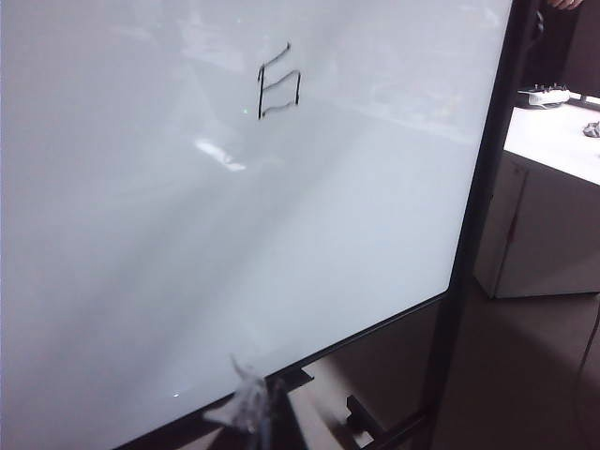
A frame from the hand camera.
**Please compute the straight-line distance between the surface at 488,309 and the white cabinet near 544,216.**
18 in

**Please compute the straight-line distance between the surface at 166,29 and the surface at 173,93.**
2 in

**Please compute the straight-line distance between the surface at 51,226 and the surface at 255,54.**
9 in

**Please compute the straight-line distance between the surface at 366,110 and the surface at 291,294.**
10 in

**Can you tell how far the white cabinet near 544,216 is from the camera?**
65 in

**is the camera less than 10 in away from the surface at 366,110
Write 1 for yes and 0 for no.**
0

